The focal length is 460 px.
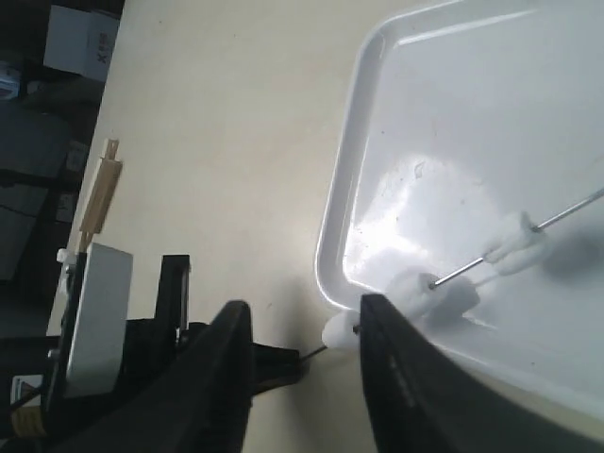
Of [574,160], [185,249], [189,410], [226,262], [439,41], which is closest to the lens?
[189,410]

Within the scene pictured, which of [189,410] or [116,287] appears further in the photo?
[116,287]

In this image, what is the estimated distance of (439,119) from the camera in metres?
0.266

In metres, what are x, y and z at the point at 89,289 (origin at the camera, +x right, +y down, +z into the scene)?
(-0.100, 0.039, 0.222)

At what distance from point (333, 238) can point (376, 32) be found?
0.460 ft

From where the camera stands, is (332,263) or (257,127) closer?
(332,263)

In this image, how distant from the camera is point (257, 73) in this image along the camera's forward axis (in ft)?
1.432

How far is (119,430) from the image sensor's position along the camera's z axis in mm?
66

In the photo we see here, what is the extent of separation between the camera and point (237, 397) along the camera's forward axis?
3.86 inches

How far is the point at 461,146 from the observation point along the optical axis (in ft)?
0.826

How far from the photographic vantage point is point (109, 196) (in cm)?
68.9

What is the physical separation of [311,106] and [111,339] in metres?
0.223

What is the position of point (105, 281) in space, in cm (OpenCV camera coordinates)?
(-9.5, 3.6, 22.9)

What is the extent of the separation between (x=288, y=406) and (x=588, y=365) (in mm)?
196

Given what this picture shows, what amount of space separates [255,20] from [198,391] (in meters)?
0.437

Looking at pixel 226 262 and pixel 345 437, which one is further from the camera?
pixel 226 262

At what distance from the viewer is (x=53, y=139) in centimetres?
177.3

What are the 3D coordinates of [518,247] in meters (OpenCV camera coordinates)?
(0.100, 0.018, 0.214)

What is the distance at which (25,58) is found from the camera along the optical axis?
1880 mm

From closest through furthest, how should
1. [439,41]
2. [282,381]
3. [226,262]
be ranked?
[439,41] → [282,381] → [226,262]

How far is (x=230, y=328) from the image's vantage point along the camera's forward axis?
3.85 inches

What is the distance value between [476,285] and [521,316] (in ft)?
0.083

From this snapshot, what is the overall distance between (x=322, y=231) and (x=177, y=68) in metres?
0.379
